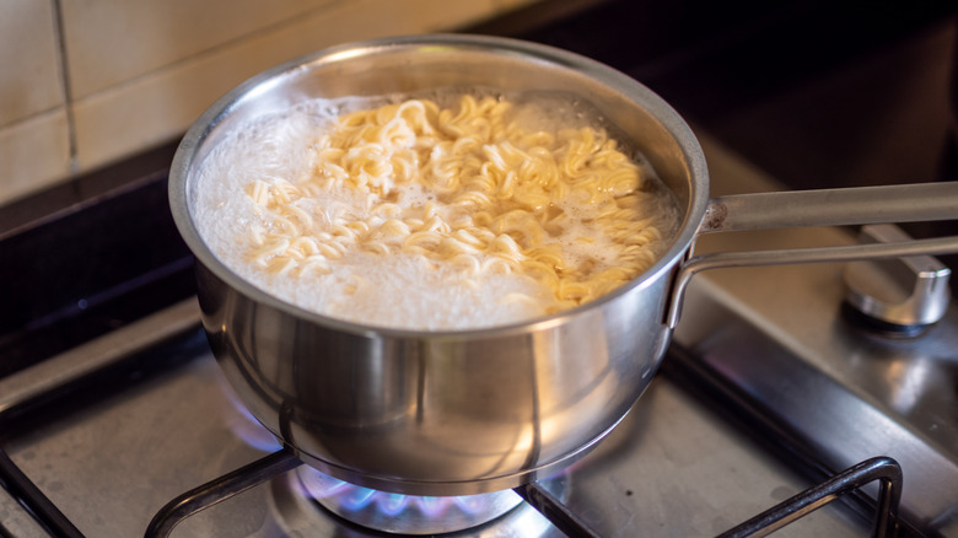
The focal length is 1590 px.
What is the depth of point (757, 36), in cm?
77.4
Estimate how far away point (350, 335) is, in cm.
43.8
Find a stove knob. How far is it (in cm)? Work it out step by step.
Location: (897, 286)
Edges: (859, 241), (937, 319)
Size in the image = √((937 - 859)² + (319 - 241)²) = 110 px
Physical size ≈ 4.1 cm
Depth = focal length × physical size / size in the image = 1590 × 4.1 / 110 = 59.3 cm
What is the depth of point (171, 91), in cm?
61.5
